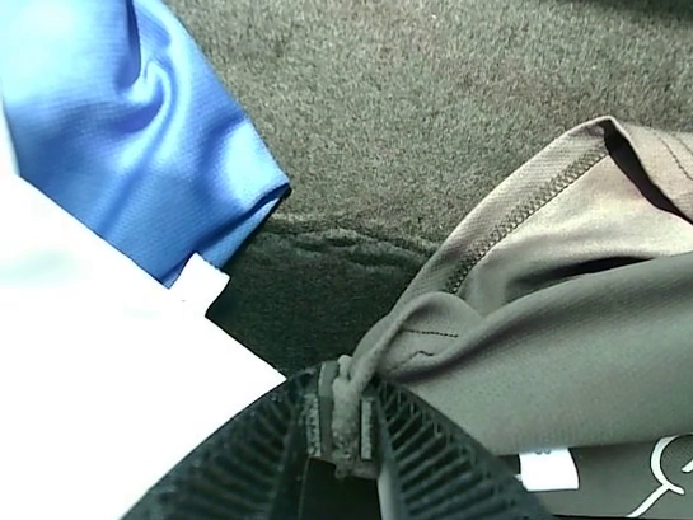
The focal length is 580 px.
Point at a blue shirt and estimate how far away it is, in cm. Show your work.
Position in the image: (129, 122)
Edge pixels: (34, 185), (207, 63)
Size in pixels = sqrt((207 - 34)^2 + (185 - 63)^2) = 212 px
Real size ≈ 6.6 cm
Distance from the camera = focal length * real size / size in pixels = 580 * 6.6 / 212 = 18.1 cm
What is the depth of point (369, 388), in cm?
13.3
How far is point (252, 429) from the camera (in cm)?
10.9
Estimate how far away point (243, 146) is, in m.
0.20
